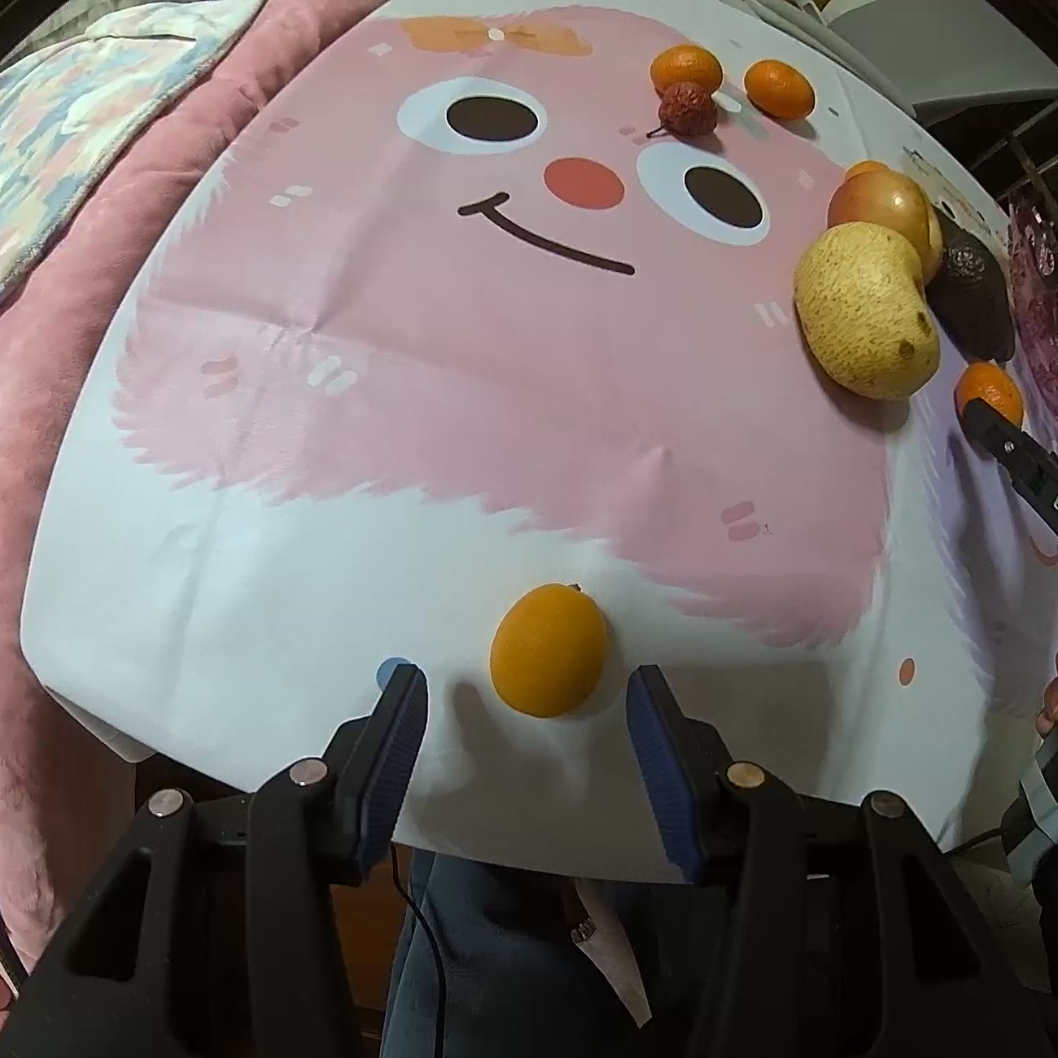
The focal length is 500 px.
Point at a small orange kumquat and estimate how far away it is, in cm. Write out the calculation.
Pixel: (548, 649)
Opposite edges: (525, 714), (576, 584)
Size in pixels = √((576 - 525)² + (714 - 584)²) = 140 px
Actual size ≈ 3.7 cm
Distance = focal length × actual size / size in pixels = 500 × 3.7 / 140 = 13.2 cm
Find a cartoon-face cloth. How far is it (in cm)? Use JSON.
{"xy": [443, 367], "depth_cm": 15.1}
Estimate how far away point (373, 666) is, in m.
0.142
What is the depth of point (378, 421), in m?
0.147
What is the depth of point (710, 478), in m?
0.161
